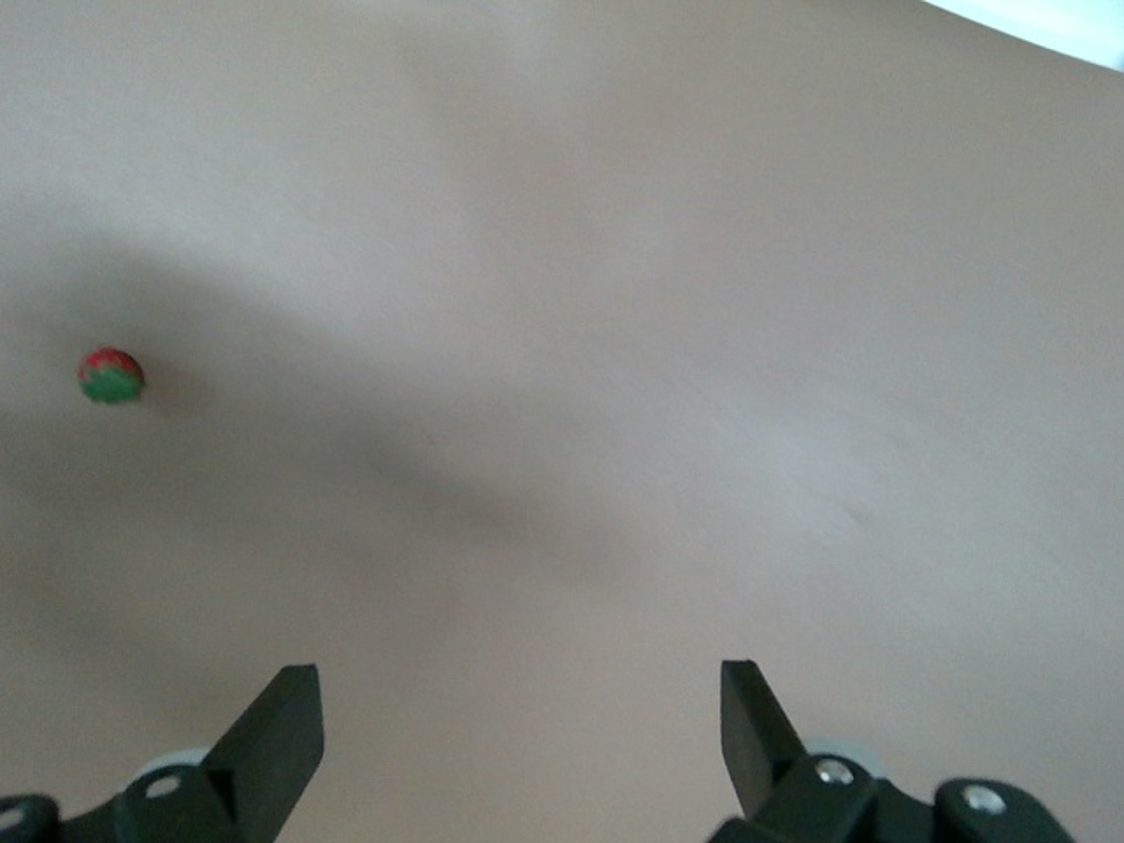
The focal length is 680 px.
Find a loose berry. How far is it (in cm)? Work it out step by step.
Position in the image: (109, 373)
Endpoints: (78, 375), (143, 375)
Span in the image = 143 - 78 = 65 px
Physical span ≈ 3.8 cm
Depth = focal length · physical span / span in the image = 680 · 3.8 / 65 = 39.8 cm
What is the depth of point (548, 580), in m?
0.397
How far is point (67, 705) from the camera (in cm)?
41.9
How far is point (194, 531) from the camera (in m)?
0.414
